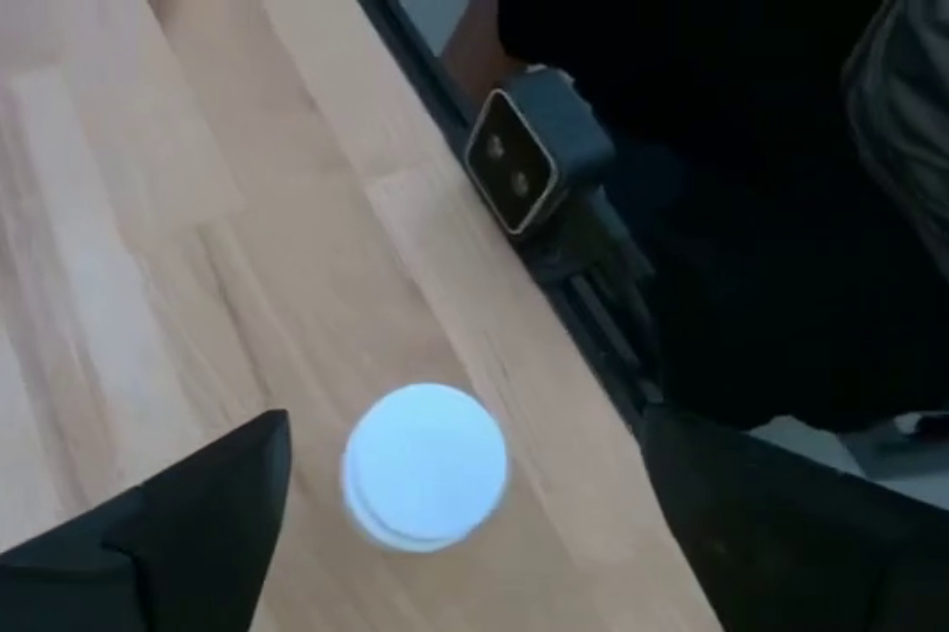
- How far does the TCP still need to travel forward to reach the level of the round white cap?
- 9 mm
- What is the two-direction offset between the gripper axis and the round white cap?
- left by 6 mm; down by 12 mm
